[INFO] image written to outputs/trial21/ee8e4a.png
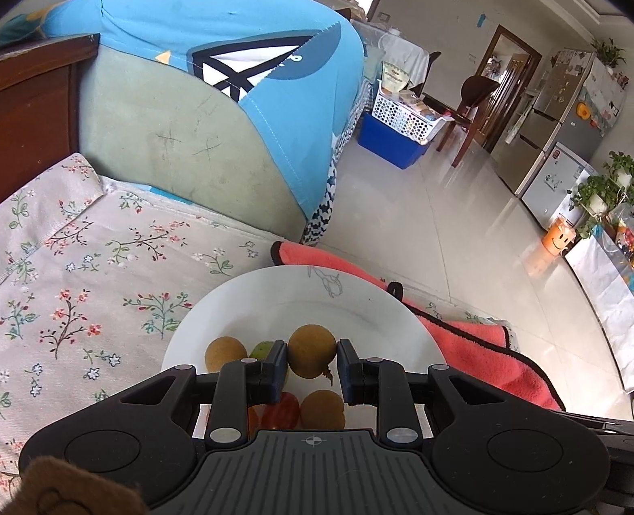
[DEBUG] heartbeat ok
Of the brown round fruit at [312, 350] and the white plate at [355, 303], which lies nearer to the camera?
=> the brown round fruit
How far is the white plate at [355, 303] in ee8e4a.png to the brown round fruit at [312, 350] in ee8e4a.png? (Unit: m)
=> 0.113 m
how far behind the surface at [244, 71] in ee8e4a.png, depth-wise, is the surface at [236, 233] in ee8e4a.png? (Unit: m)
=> 0.076 m
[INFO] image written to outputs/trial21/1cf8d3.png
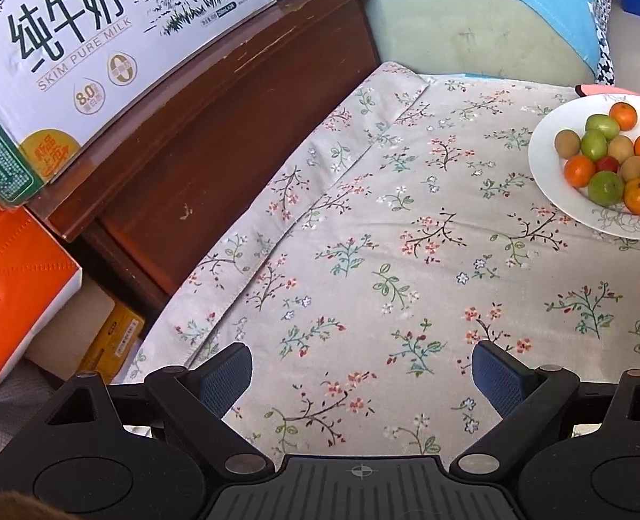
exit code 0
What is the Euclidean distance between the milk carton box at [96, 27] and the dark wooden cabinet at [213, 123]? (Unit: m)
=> 0.155 m
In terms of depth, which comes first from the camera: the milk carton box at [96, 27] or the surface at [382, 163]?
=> the milk carton box at [96, 27]
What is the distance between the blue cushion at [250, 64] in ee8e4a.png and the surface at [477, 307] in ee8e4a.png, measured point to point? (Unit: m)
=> 1.003 m
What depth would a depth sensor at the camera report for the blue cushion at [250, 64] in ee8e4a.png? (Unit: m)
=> 0.222 m
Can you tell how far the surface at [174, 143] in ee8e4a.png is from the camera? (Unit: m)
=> 0.280 m
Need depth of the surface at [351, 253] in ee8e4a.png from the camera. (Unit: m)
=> 0.906 m
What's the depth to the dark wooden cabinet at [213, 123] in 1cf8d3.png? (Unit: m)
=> 0.354 m
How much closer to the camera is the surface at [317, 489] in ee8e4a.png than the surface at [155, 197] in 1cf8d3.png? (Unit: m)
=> 0.287 m
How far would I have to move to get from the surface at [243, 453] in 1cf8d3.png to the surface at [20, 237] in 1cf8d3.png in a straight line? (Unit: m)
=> 0.389 m
